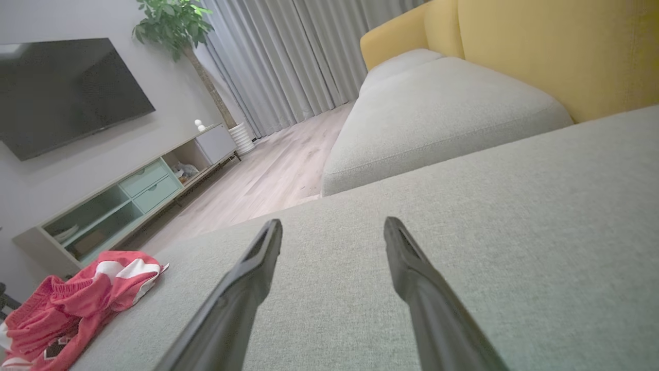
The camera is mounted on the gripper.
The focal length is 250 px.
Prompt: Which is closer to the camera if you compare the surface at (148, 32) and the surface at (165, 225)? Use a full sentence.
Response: For the surface at (148, 32) versus the surface at (165, 225), closer to the camera is the surface at (165, 225).

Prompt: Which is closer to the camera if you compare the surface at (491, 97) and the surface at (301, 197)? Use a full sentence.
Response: For the surface at (491, 97) versus the surface at (301, 197), closer to the camera is the surface at (491, 97).

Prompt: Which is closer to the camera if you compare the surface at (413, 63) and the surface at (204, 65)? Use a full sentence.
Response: For the surface at (413, 63) versus the surface at (204, 65), closer to the camera is the surface at (413, 63).

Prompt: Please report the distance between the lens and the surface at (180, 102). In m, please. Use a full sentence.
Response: The surface at (180, 102) appears at a camera distance of 2.96 m.

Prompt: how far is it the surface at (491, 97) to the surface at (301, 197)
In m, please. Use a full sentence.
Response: The distance of the surface at (491, 97) from the surface at (301, 197) is about 1.06 m.

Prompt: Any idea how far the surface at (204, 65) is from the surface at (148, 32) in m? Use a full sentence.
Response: The surface at (204, 65) and the surface at (148, 32) are 0.87 m apart.

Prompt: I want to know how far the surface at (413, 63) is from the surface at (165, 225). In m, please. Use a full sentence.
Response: The distance from the surface at (413, 63) to the surface at (165, 225) is 2.28 m.

